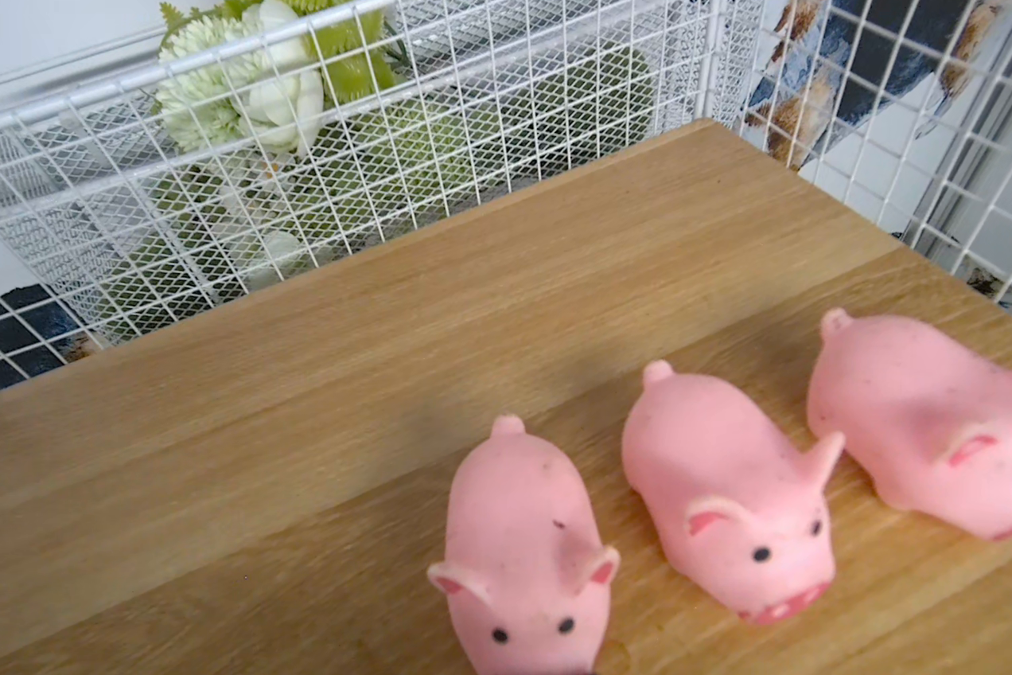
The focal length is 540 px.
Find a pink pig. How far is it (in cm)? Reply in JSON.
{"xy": [950, 426], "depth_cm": 9.6}
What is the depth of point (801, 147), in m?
0.532
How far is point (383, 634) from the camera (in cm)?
11.4
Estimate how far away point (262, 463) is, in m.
0.145
